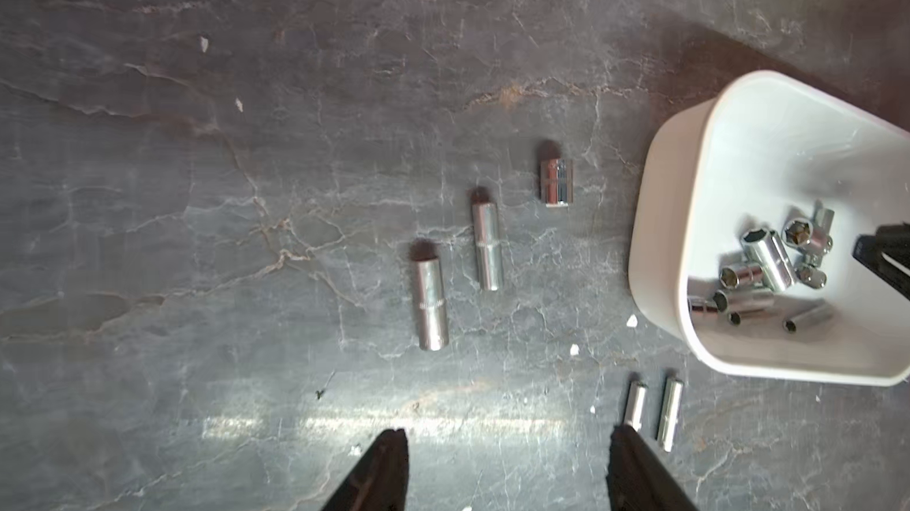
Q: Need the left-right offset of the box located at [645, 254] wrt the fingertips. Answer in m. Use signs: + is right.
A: +0.088
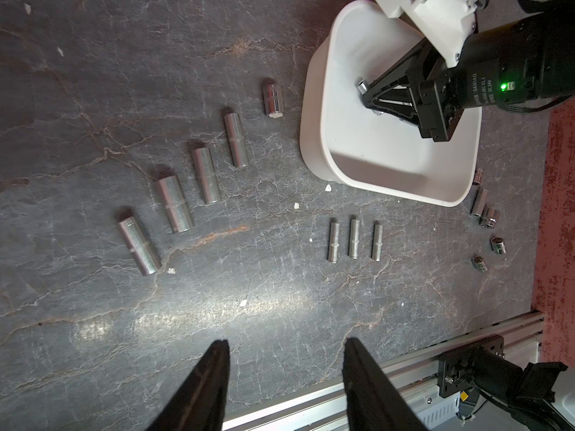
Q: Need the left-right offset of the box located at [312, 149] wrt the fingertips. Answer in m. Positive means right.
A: +0.027
